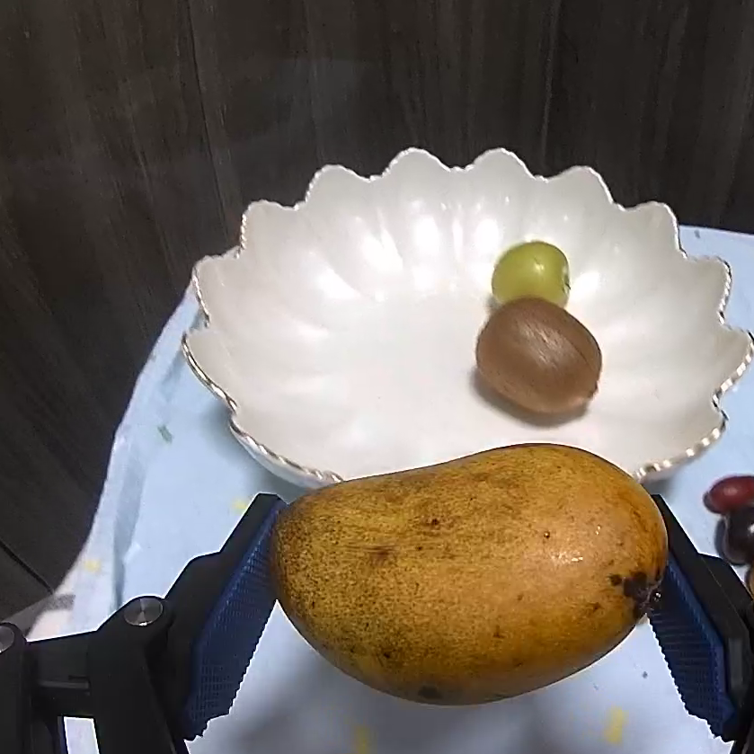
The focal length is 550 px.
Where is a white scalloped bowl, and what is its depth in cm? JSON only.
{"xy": [346, 308], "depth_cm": 33.7}
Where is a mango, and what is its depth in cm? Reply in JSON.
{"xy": [486, 576], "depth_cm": 8.1}
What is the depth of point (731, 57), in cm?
44.6
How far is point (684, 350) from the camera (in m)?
0.281
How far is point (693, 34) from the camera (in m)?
0.466
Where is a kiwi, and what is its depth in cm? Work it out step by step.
Pixel: (536, 357)
Endpoints: (486, 322), (593, 394)
Size in the image = √((593 - 486)² + (394 - 322)²) = 129 px
True size ≈ 6.2 cm
Distance from the camera = focal length × true size / size in the image = 550 × 6.2 / 129 = 26.4 cm
